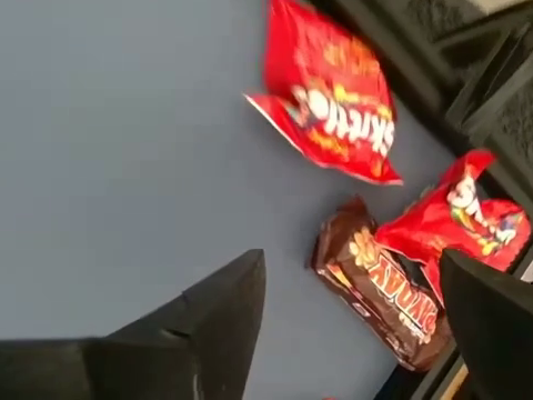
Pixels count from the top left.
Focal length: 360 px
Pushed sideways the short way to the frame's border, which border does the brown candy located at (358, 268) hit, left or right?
right
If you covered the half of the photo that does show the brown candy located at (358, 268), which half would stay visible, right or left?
left
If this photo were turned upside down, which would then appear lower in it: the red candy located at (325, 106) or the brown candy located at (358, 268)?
the red candy
